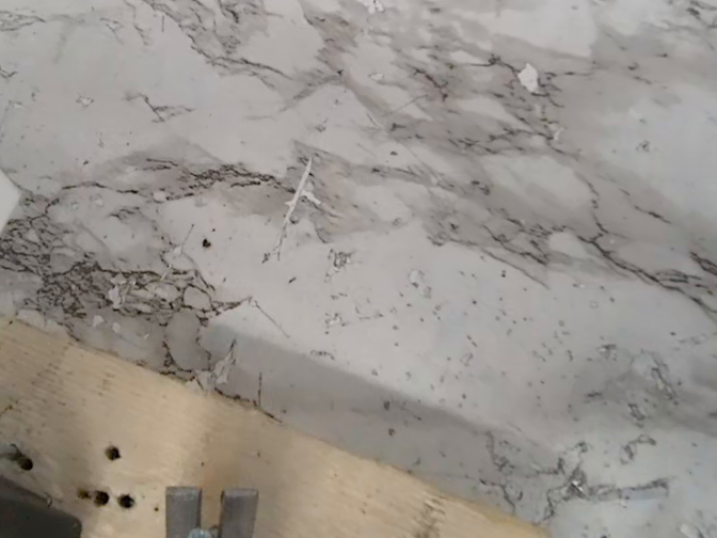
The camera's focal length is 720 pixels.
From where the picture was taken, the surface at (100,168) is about 312 millimeters away.
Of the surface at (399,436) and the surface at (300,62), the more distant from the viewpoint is the surface at (300,62).
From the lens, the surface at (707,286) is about 316 millimeters away.
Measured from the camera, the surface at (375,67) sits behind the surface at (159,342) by 44 millimeters.
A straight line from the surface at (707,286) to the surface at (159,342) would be 215 millimeters long.
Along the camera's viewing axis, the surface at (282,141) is 322 millimeters out.
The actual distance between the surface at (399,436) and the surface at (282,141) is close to 126 millimeters.
